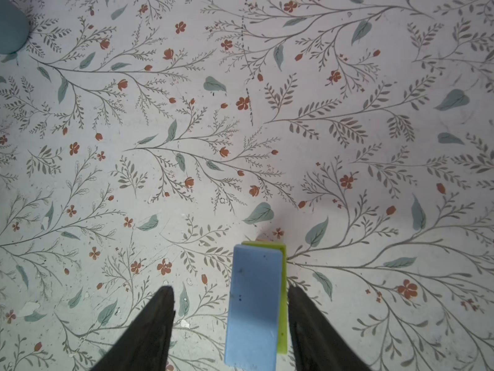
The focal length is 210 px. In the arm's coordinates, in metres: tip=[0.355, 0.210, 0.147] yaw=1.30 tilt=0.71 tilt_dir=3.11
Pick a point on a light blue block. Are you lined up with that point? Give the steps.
Light blue block: pixel (253, 305)
Going straight down, the gripper lands at: (238, 283)
Gap right in the image ≈ 0.008 m
Gap up in the image ≈ -0.011 m
Image right, in the arm's axes = (cos(yaw), sin(yaw)) = (cos(1.30), sin(1.30)) = (0.267, 0.964)
Image up, in the arm's axes = (-sin(yaw), cos(yaw)) = (-0.964, 0.267)
Move = gap right × image right + gap up × image up = 0.008 × (0.267, 0.964) + (-0.011) × (-0.964, 0.267) = (0.013, 0.005) m
Target = tip + move = (0.355, 0.210) + (0.013, 0.005) = (0.368, 0.215) m
Distance to move = √(0.013² + 0.005²) = 0.014 m
Lined up (within 0.02 m)? 0.014 < 0.02, so yes
